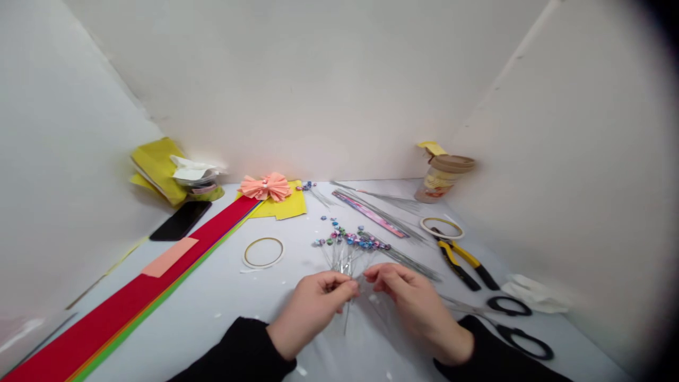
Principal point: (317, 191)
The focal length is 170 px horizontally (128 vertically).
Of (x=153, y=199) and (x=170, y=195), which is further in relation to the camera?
(x=170, y=195)

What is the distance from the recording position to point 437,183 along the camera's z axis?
1.450ft

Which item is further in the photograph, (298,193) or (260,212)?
(298,193)

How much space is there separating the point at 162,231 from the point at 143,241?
4.0cm

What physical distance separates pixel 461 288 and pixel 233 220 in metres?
0.506

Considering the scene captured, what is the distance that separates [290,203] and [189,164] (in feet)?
1.149

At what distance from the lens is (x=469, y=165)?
15.15 inches

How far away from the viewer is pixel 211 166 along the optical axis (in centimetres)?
52.2

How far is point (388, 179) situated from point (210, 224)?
1.952 feet

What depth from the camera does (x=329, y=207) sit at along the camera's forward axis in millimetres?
482

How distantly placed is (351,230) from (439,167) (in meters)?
0.304

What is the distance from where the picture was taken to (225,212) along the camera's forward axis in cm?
45.1

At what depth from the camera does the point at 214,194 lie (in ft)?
1.692

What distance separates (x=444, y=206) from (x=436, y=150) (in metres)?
0.215

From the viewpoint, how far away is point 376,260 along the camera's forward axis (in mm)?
343

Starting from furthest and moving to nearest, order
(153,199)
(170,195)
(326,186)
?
(326,186) → (170,195) → (153,199)

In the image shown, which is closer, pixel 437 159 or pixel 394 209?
pixel 437 159

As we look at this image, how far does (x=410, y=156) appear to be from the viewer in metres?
0.611

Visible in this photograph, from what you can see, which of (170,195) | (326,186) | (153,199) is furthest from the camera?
(326,186)

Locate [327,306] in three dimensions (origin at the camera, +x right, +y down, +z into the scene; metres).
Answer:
(0.013, 0.191, 0.208)

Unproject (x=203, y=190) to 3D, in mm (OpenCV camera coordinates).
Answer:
(-336, -2, 490)

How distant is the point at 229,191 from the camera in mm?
561

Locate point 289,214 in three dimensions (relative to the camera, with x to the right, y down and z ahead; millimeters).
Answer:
(-78, 84, 459)
